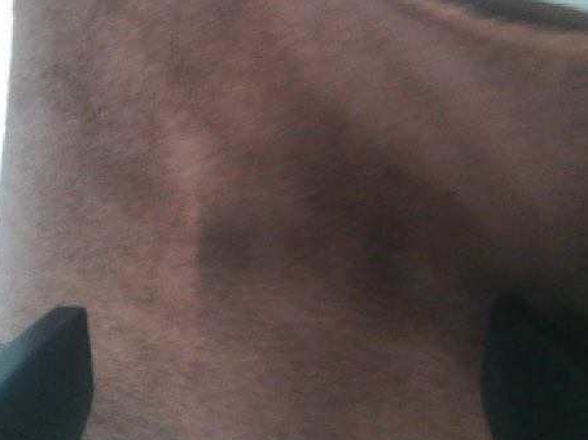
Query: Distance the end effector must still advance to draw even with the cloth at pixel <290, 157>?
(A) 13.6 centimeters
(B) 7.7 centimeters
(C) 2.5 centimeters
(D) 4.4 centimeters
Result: C
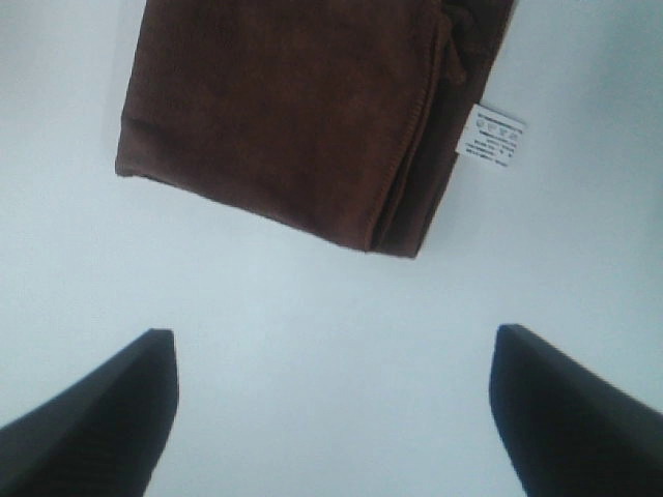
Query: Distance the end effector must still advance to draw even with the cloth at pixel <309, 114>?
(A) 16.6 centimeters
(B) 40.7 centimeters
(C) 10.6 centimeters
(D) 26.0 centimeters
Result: A
